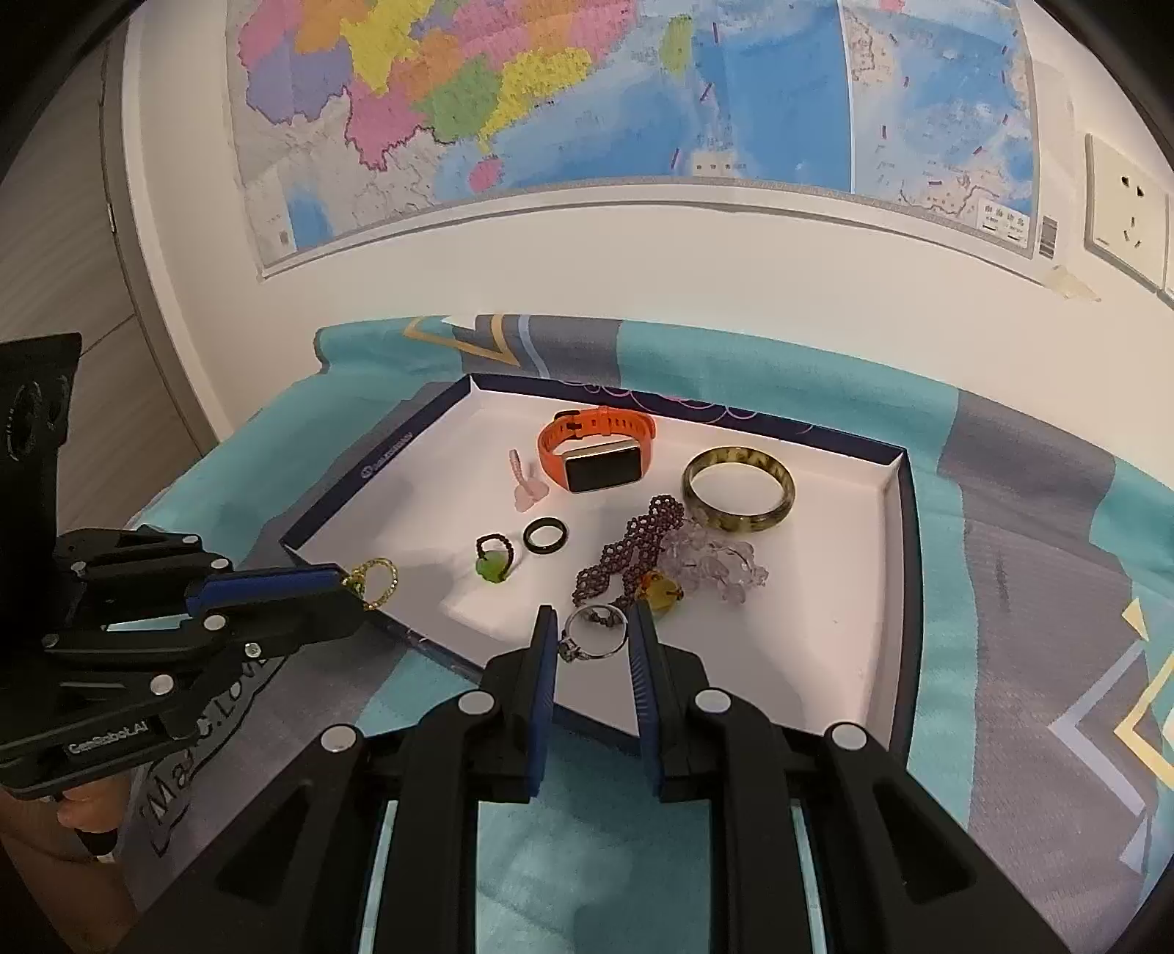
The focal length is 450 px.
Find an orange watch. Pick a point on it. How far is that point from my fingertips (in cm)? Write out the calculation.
Where the fingertips would meet: at (593, 631), depth ≈ 12.9 cm
Orange watch: at (617, 461), depth ≈ 23.7 cm
Forward = object depth − fingertip depth = 23.7 − 12.9 = 10.8 cm
Right of the fingertips ≈ 1.3 cm
Down from the fingertips ≈ -6.1 cm
Total distance = √(forward² + right² + down²) = √(10.8² + 1.3² + (-6.1)²) = 12.5 cm
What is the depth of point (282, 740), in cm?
15.2
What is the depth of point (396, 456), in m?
0.27
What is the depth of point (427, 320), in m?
0.40
